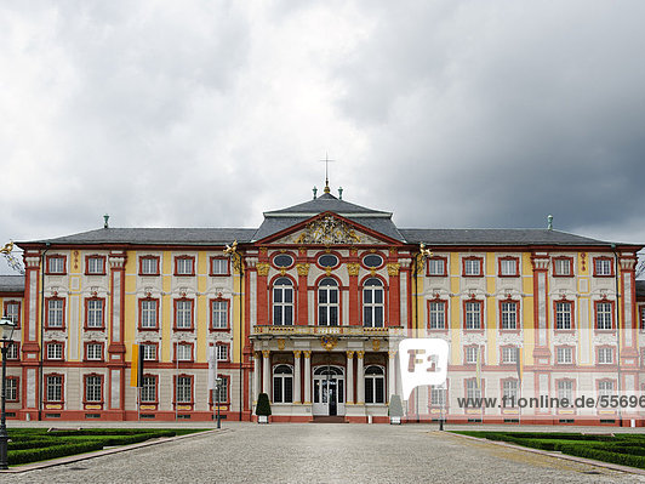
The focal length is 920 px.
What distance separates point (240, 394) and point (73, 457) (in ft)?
124

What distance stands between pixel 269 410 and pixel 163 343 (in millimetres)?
9885

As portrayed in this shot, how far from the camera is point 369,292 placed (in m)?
67.2

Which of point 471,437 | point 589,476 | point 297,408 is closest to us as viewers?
point 589,476

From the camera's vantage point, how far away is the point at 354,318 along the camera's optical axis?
66.3m

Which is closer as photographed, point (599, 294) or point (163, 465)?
point (163, 465)

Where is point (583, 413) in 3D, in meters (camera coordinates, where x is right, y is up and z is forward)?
(18.99, -12.43, 67.21)

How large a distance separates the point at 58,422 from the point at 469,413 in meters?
29.0

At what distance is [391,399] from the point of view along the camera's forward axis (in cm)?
6360

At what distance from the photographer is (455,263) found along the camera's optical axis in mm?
68580

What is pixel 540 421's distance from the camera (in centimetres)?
6650

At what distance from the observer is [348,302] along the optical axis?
66579mm

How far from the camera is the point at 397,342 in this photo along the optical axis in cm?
6554

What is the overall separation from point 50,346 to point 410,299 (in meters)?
26.4

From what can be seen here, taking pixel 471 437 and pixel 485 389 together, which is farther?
pixel 485 389

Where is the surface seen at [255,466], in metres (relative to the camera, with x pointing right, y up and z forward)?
(-2.04, -6.80, 27.94)

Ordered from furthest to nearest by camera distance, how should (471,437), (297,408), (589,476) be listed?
(297,408), (471,437), (589,476)

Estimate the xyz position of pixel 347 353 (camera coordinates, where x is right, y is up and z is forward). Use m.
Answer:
(1.74, -7.82, 64.70)

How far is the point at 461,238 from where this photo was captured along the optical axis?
2764 inches

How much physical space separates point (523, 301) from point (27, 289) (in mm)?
36381

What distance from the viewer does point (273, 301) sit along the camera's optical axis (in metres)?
67.0

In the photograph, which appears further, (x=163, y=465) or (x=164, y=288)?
(x=164, y=288)

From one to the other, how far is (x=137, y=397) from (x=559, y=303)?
3156 cm
